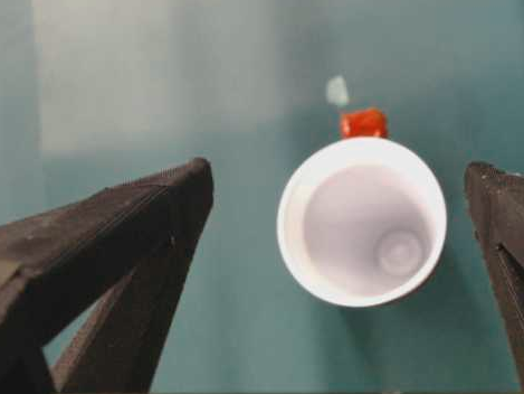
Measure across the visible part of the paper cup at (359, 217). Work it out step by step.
True size ≈ 8.0 cm
Edges: (324, 147), (399, 298)
Size in pixels = √((399 − 324)² + (298 − 147)²) = 169 px
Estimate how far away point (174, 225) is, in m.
0.105
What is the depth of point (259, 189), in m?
0.413
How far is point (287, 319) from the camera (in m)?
0.399
